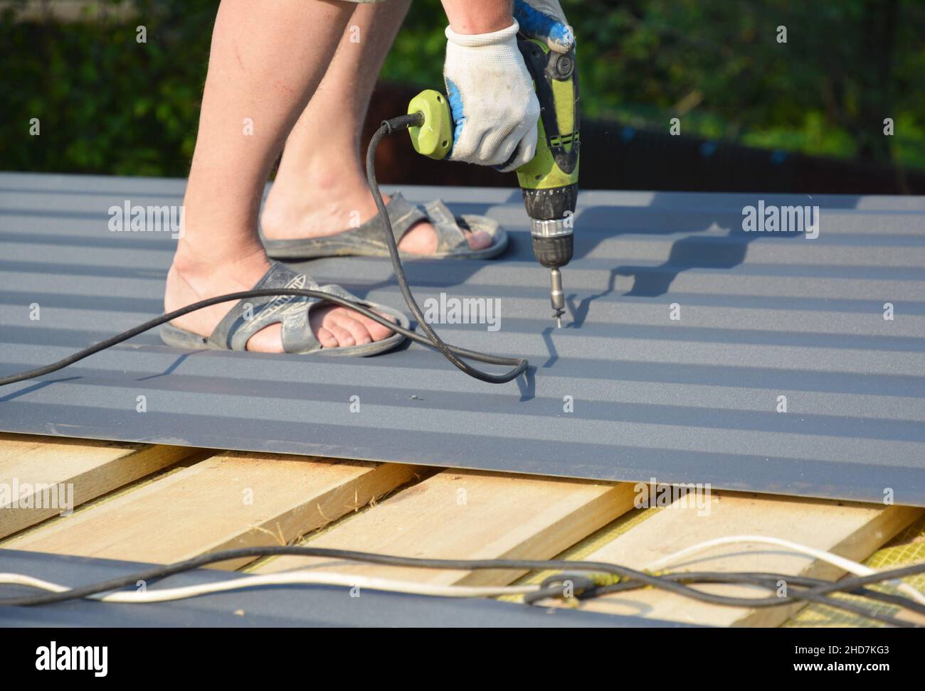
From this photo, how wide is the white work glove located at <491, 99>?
0.3 feet

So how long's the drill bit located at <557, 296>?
0.2 feet

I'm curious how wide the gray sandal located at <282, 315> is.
0.4 feet

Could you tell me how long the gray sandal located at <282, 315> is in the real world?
0.9 feet

